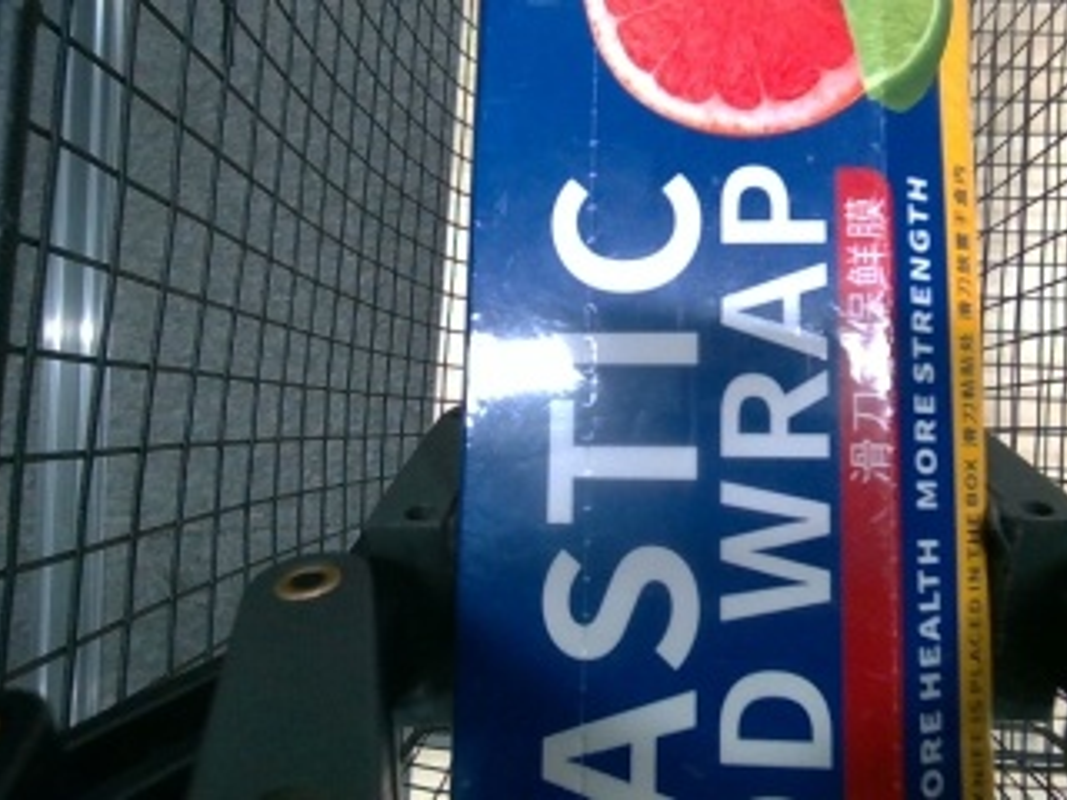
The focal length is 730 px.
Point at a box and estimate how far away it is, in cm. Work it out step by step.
Location: (721, 635)
Endpoints: (468, 400), (978, 400)
Size in the image = 978 − 468 = 510 px
Physical size ≈ 4.1 cm
Distance = focal length × physical size / size in the image = 730 × 4.1 / 510 = 5.9 cm
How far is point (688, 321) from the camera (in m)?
0.058
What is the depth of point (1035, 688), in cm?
6.7
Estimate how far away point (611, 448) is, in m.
0.058
